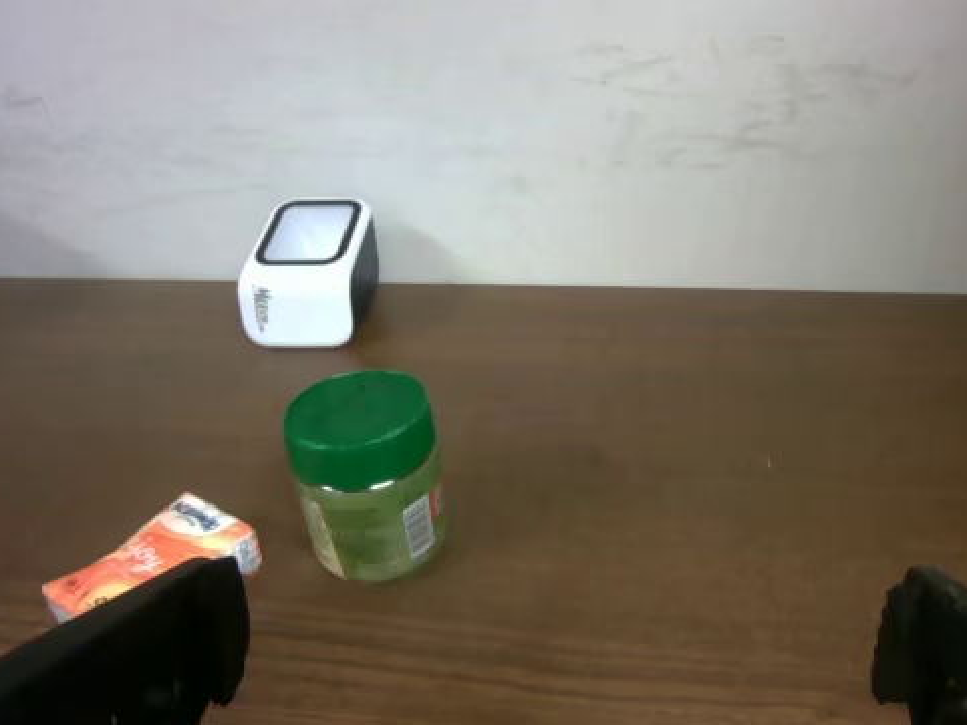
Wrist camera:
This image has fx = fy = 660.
### Would it be wrong to say the part of the snack bag at (x=188, y=532) is in the right half of the picture?
yes

### To spot the snack bag at (x=188, y=532) near the beginning of an edge-to-edge sweep of the photo, should the sweep begin at the right or left edge?
left

